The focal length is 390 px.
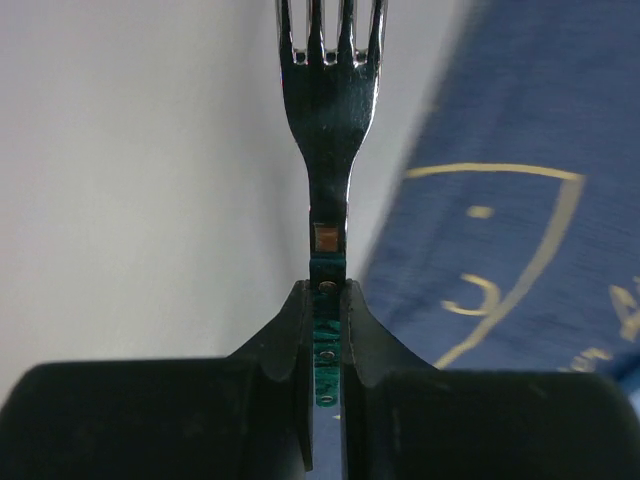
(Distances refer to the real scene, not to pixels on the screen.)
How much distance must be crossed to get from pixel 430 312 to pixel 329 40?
0.170 meters

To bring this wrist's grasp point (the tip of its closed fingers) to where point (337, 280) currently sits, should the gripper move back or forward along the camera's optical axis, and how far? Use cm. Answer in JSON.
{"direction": "back", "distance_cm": 2.5}

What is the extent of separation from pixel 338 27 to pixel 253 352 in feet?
0.250

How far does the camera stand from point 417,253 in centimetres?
20.6

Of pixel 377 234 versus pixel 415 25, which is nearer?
pixel 415 25

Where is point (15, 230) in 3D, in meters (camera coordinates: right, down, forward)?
(-0.161, -0.005, 0.201)

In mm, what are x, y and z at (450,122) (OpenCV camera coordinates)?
(56, -53, 174)

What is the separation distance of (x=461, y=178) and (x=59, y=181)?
194mm

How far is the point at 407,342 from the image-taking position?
0.771ft

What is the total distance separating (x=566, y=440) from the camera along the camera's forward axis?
3.0 centimetres

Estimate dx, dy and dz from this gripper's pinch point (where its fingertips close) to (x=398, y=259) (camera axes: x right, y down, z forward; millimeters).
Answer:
(38, -9, 59)

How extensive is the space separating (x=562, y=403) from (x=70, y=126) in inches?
8.18

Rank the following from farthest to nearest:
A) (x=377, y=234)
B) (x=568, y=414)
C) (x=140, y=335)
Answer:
(x=140, y=335) → (x=377, y=234) → (x=568, y=414)

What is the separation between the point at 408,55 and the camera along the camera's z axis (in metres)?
0.162

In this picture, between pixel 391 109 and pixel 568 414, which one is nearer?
pixel 568 414

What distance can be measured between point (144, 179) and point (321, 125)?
4.84 inches

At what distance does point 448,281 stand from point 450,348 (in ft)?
0.173

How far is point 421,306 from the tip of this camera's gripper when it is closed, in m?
0.093

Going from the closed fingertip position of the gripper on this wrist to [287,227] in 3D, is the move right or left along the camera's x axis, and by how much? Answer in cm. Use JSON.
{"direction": "left", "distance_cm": 2.0}

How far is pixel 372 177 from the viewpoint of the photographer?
189 millimetres

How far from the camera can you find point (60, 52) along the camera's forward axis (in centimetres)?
16.0

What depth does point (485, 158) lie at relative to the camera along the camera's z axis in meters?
0.181

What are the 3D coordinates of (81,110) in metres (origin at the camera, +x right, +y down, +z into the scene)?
(-0.108, -0.058, 0.172)

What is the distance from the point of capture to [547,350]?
242 millimetres

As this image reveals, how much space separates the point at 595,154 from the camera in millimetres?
180

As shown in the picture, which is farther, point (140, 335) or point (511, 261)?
point (140, 335)

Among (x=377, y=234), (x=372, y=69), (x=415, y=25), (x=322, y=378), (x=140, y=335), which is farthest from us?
(x=140, y=335)
